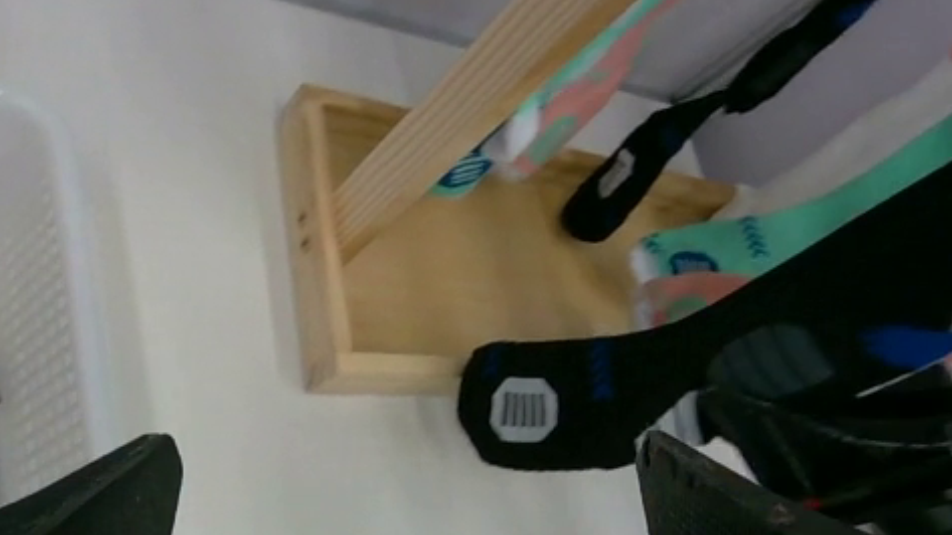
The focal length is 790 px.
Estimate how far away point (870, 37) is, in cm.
84.0
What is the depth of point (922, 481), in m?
0.378
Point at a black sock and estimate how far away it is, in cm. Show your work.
Location: (600, 204)
Opposite edges: (573, 233), (706, 94)
Size in the image = √((706 − 573)² + (233 − 94)²) = 192 px
Physical size ≈ 16.9 cm
Distance from the camera = focal length × physical size ÷ size in the image = 790 × 16.9 ÷ 192 = 69.5 cm
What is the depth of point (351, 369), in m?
0.540
